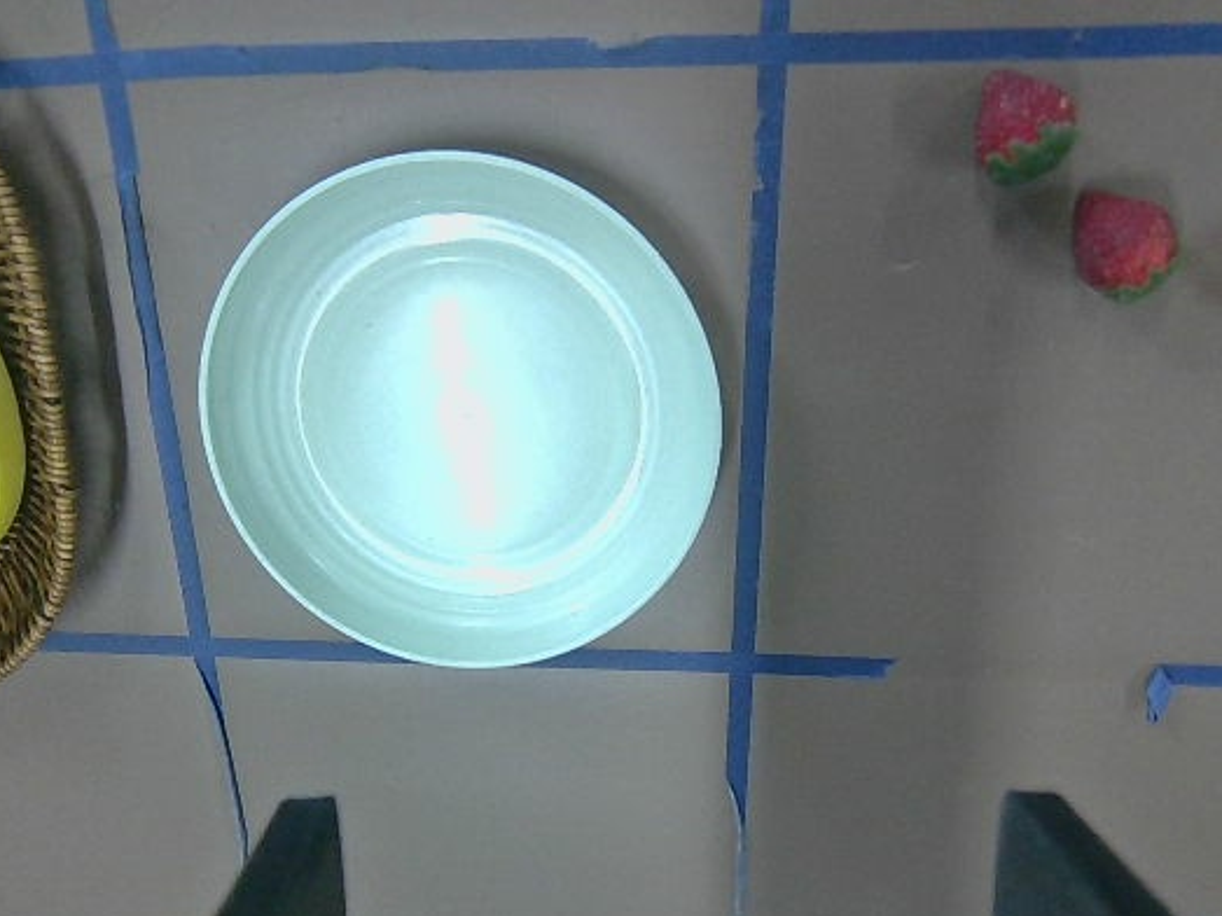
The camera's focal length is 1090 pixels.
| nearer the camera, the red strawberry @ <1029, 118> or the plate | red strawberry |
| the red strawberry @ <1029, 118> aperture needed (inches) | 1.2 |
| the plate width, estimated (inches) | 7.6 |
